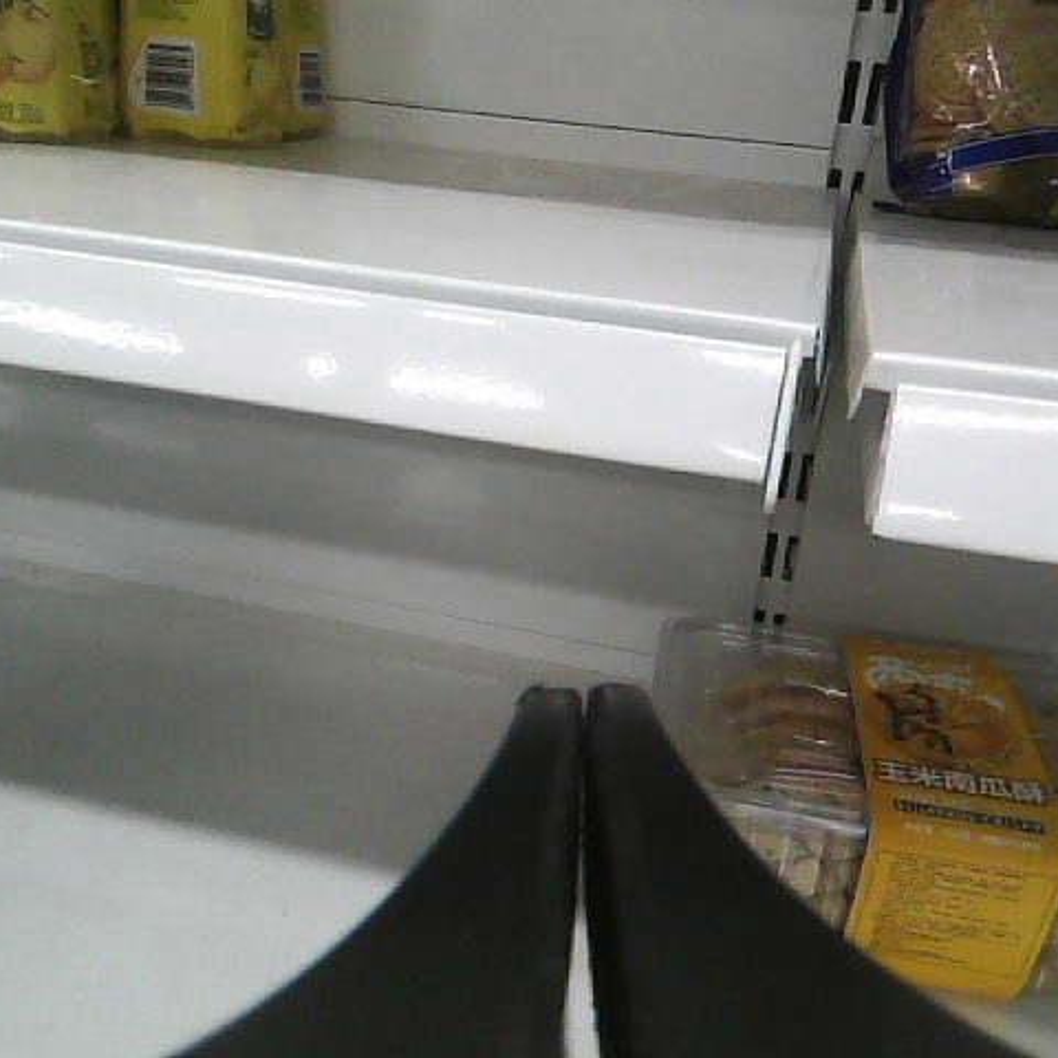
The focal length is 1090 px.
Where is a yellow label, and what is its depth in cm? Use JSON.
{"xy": [966, 869], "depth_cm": 40.7}
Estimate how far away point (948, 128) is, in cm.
42.3
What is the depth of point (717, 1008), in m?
0.062
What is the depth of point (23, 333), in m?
0.260
